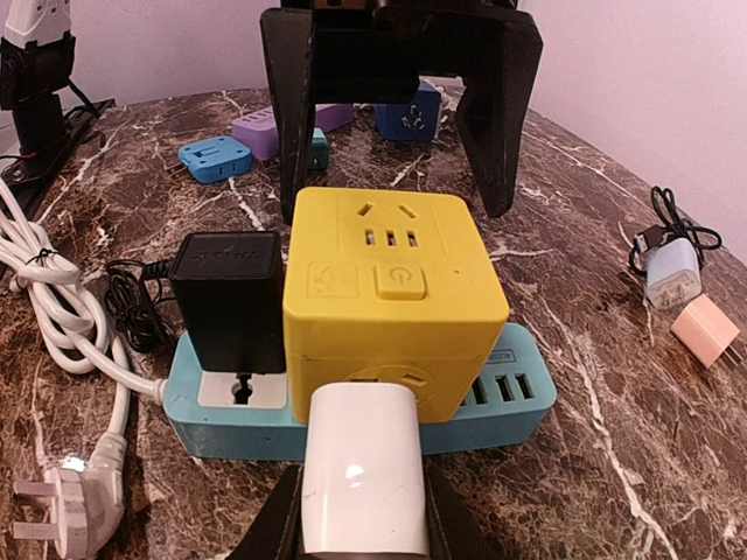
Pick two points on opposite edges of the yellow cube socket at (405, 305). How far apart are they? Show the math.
Real span ≈ 5.7 cm
Edges: (284, 305), (507, 305)
Span in the image = 507 - 284 = 223 px
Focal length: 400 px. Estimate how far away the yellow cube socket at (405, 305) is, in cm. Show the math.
Depth = focal length · real span / span in the image = 400 · 5.7 / 223 = 10.2 cm
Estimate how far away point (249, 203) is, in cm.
29.8
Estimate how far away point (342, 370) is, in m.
0.106
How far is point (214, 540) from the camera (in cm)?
12.2
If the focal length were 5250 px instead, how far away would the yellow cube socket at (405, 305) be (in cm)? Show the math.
Depth = focal length · real span / span in the image = 5250 · 5.7 / 223 = 134.2 cm
